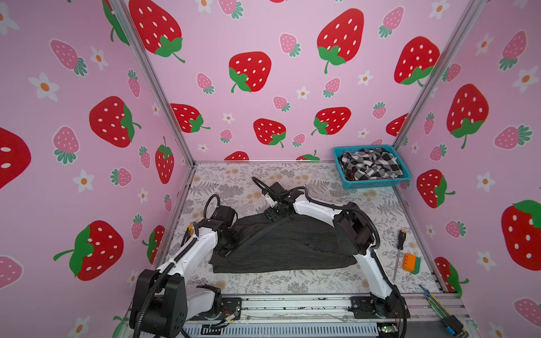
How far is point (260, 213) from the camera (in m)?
1.014
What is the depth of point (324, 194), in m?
1.089
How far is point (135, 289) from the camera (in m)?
0.419
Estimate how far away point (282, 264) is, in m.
0.842
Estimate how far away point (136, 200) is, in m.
0.812
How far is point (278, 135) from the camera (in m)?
1.136
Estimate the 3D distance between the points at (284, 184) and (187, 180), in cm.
57.3
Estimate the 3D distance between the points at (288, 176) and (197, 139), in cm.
54.9
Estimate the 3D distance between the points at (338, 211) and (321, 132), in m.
0.633
